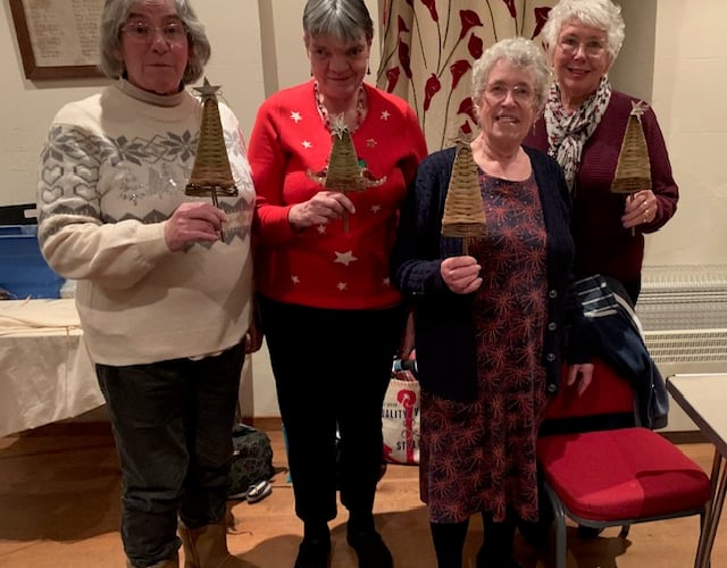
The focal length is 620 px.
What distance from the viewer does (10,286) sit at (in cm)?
233

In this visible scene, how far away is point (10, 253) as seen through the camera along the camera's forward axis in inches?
90.1

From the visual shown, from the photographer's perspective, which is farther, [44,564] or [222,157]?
[44,564]

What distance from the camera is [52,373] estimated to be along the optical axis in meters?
2.03

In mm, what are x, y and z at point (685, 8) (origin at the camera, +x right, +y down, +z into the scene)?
(1245, -1065, 2410)

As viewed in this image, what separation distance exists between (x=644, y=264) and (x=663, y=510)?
4.98 ft

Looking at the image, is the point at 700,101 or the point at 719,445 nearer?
the point at 719,445

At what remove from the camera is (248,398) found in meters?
2.69

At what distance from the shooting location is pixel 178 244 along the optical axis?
123 cm

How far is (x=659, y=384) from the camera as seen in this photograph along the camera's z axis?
175 cm

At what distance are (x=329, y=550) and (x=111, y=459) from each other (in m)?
1.19

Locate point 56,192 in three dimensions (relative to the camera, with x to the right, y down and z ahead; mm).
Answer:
(-608, -181, 1233)

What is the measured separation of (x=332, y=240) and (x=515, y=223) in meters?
0.42

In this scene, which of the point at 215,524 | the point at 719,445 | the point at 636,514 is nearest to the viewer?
the point at 719,445

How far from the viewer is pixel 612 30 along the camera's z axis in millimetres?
1552

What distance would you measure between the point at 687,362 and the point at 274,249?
5.71ft

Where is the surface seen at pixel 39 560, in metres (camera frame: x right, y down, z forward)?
(-1.04, 0.89, 2.00)

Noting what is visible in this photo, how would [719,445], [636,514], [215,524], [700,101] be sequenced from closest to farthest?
[719,445] → [636,514] → [215,524] → [700,101]

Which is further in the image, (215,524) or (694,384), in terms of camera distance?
(215,524)

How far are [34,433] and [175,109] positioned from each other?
2064mm

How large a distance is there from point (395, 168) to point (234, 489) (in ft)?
4.55

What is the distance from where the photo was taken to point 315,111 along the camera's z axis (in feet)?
4.81

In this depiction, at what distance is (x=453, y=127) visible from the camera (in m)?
2.31
